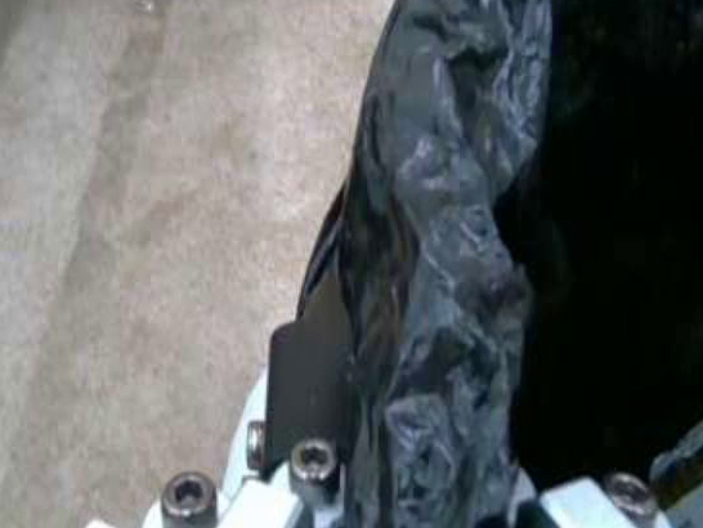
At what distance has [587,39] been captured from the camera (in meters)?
0.160

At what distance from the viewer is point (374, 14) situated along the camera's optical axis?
0.818 meters

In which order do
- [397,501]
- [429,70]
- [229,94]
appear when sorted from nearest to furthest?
[397,501] → [429,70] → [229,94]

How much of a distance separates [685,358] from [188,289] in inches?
17.09

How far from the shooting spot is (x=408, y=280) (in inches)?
3.51

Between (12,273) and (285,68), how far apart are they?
0.352 meters

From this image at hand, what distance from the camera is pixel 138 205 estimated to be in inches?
24.94

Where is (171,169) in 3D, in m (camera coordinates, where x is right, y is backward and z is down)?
(-0.192, -0.663, -0.075)

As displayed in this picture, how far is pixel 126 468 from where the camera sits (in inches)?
18.73

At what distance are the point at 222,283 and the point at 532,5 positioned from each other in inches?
19.49

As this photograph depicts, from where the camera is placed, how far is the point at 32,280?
579 mm

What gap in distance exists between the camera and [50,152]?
0.679m

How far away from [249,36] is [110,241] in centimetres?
29.4

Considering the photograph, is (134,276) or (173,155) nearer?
(134,276)

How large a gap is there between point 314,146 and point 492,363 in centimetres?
61.0

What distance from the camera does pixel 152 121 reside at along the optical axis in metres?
0.706

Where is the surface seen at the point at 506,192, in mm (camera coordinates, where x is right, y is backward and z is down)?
(24, -100, -8)

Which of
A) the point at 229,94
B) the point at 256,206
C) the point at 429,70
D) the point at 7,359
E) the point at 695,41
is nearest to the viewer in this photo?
the point at 429,70

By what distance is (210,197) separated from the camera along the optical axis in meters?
0.641

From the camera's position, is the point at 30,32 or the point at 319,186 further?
the point at 30,32

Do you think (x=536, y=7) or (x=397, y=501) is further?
(x=536, y=7)

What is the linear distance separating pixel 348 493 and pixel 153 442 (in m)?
0.438

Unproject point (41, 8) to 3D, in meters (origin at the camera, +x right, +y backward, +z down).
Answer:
(-0.423, -0.842, -0.261)
